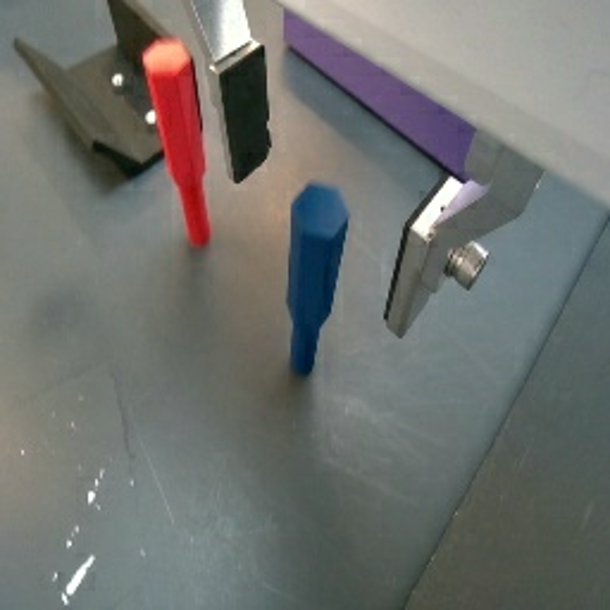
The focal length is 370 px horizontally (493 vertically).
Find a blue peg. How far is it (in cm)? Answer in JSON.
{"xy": [310, 279], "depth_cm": 15.8}
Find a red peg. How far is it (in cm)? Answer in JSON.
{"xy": [177, 141], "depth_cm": 19.8}
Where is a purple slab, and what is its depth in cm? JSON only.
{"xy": [394, 103], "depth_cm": 30.9}
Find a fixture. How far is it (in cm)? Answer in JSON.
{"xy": [101, 108], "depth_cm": 30.6}
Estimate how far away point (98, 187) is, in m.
0.28
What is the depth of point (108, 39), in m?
0.36
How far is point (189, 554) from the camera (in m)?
0.18
